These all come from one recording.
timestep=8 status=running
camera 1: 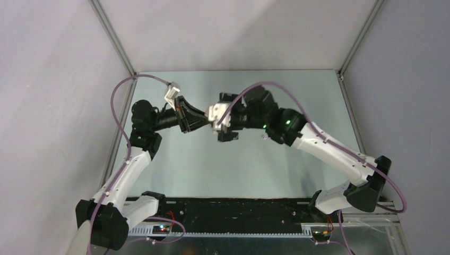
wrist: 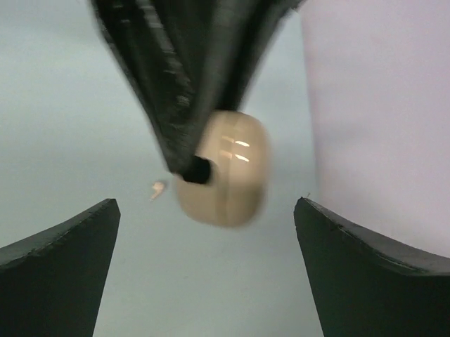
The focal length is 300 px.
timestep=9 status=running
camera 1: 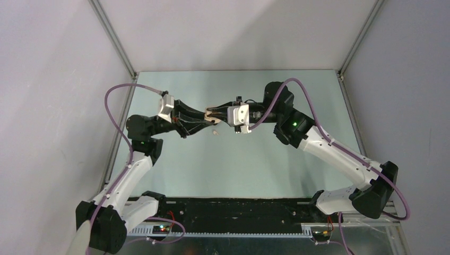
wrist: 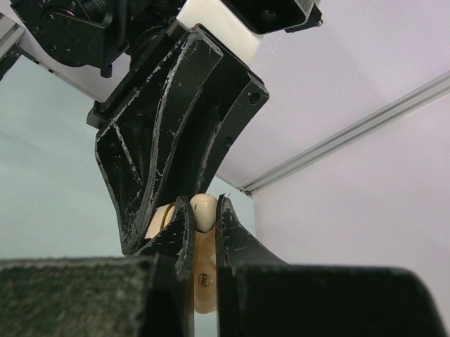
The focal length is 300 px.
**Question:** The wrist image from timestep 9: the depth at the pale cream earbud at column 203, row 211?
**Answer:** roughly 121 mm

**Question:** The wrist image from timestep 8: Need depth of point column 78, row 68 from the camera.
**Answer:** roughly 422 mm

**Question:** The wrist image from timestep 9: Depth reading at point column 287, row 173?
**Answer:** roughly 910 mm

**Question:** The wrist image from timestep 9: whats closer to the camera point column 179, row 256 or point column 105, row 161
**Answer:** point column 179, row 256

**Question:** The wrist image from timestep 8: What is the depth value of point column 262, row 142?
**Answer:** roughly 138 mm

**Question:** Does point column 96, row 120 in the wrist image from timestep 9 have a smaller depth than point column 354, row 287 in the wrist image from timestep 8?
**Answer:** nope

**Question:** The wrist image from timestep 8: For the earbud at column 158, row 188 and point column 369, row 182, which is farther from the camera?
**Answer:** point column 369, row 182

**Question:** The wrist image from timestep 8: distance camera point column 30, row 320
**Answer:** roughly 73 mm

